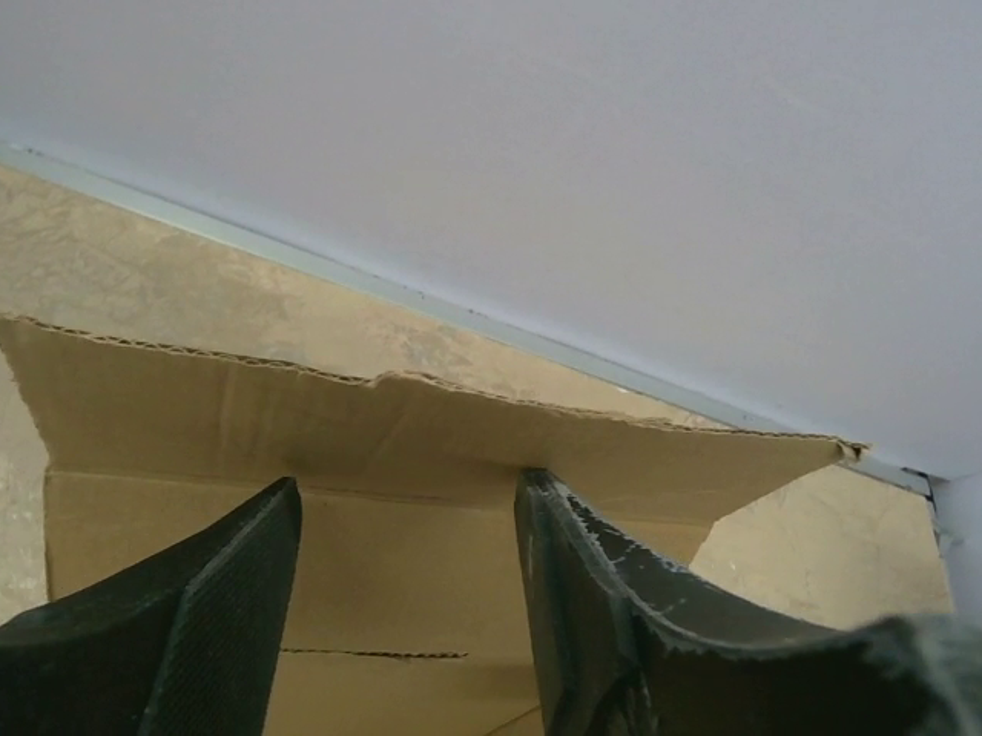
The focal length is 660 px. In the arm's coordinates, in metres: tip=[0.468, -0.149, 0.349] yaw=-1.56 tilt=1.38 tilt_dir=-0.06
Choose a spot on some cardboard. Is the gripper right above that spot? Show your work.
Cardboard: pixel (174, 425)
Going straight down, the gripper lands at: (418, 481)
Gap right in the image ≈ -0.052 m
Gap up in the image ≈ 0.003 m
Image right, in the arm's axes = (cos(yaw), sin(yaw)) = (cos(-1.56), sin(-1.56)) = (0.011, -1.000)
Image up, in the arm's axes = (-sin(yaw), cos(yaw)) = (1.000, 0.011)
Move = gap right × image right + gap up × image up = -0.052 × (0.011, -1.000) + 0.003 × (1.000, 0.011) = (0.002, 0.052) m
New position = tip + move = (0.468, -0.149) + (0.002, 0.052) = (0.470, -0.097) m
Length of the move = √(0.002² + 0.052²) = 0.052 m
Lined up (within 0.02 m)? 0.052 ≥ 0.02, so no
